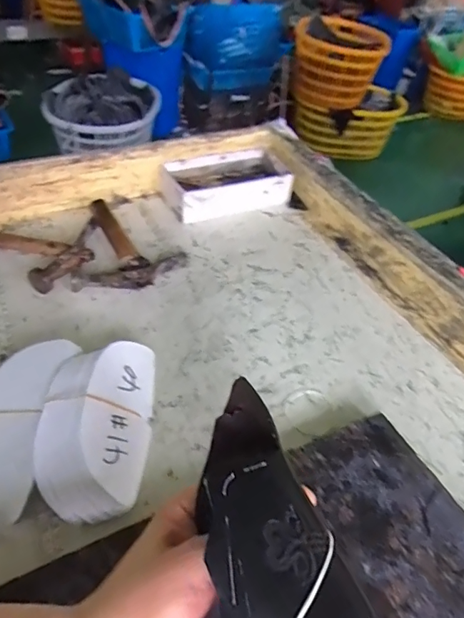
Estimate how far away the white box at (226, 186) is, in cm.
74.0
